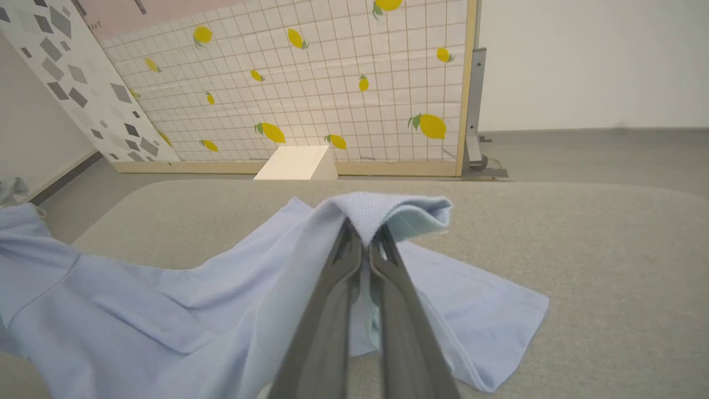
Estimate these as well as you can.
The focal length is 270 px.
the lemon-patterned tiled panel at [332, 83] vs the sleeve at [482, 327], which is further away
The lemon-patterned tiled panel.
Is the distance from the camera to the surface at [553, 231] greater than the distance to the surface at [191, 118]? Write 1 for yes and 0 for no.
0
Which one's nearer, the surface at [298, 182] or the surface at [190, 121]?
The surface at [298, 182].
Ranking the surface at [443, 293] and the surface at [228, 54] by distance from the camera, which comes out farther?
The surface at [228, 54].
